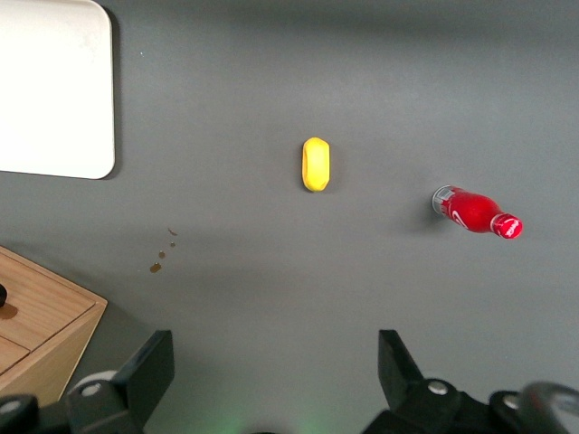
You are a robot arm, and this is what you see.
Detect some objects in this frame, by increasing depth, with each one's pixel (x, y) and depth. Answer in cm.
red soda bottle: [475, 212]; 45.8 cm
wooden drawer box: [48, 321]; 51.2 cm
yellow plastic object: [316, 163]; 52.2 cm
white tray: [56, 97]; 53.7 cm

